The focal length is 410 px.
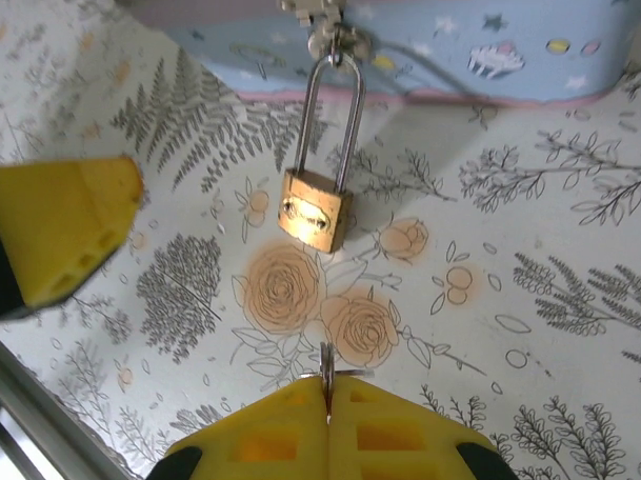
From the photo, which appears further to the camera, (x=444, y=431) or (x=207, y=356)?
(x=207, y=356)

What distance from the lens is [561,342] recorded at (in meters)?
0.129

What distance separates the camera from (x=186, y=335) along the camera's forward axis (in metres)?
0.198

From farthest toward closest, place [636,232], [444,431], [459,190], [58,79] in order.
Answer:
[58,79], [459,190], [636,232], [444,431]

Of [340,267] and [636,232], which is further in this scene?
[340,267]

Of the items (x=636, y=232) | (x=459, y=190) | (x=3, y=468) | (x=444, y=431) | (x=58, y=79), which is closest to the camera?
(x=444, y=431)

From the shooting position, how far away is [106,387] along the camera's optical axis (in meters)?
0.215

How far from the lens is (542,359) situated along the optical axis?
13.1 cm

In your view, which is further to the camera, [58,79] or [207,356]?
[58,79]

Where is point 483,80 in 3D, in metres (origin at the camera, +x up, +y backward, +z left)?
(0.055, -0.140, -0.056)

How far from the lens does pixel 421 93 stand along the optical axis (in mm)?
161

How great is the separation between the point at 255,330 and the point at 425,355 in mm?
75

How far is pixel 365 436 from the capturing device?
7.0 centimetres

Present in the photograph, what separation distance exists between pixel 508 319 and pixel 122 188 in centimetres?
14.7

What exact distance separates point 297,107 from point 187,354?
129mm

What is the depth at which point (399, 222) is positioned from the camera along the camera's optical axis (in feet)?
0.531

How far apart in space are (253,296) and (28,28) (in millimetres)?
332

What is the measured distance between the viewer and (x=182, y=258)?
0.688ft

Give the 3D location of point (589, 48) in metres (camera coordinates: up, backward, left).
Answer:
(0.053, -0.113, -0.075)

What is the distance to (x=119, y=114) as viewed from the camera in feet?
0.853

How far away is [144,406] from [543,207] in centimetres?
19.8

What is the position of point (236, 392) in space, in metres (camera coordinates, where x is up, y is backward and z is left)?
(-0.067, -0.179, 0.037)
